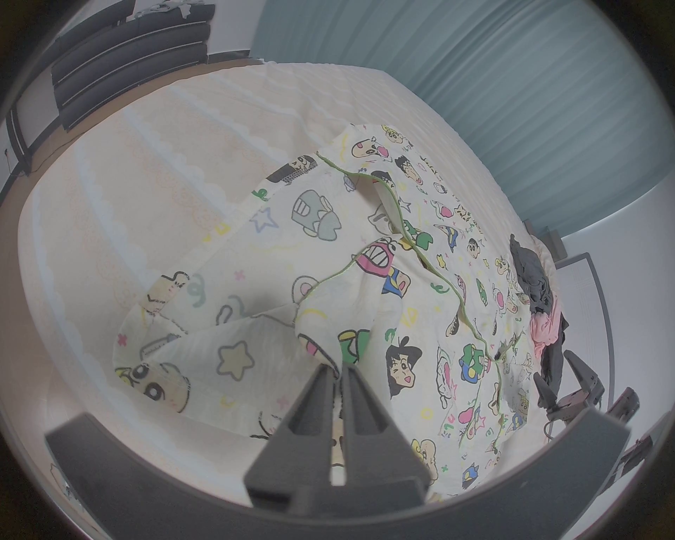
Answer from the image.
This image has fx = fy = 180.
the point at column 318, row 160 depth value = 178 mm
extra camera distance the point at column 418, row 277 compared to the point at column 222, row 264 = 71 mm
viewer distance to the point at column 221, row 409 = 79 mm
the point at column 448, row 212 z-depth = 279 mm
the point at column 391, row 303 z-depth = 135 mm
